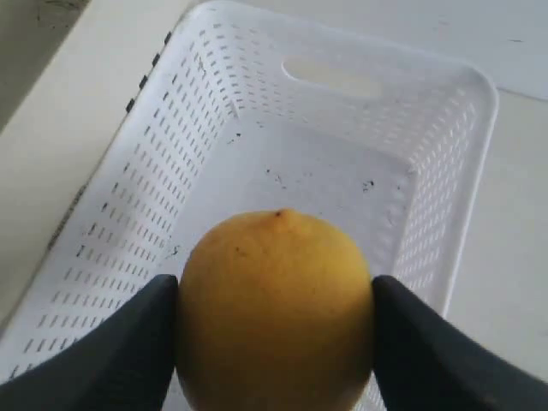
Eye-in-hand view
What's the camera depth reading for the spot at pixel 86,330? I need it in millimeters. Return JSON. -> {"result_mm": 191}
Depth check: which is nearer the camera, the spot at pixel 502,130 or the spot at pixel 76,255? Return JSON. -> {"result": "spot at pixel 76,255"}
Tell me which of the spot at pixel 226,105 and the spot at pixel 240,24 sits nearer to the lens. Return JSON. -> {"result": "spot at pixel 240,24"}
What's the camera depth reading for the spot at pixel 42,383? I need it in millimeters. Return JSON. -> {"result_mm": 67}
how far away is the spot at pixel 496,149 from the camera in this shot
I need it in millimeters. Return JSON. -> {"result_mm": 259}
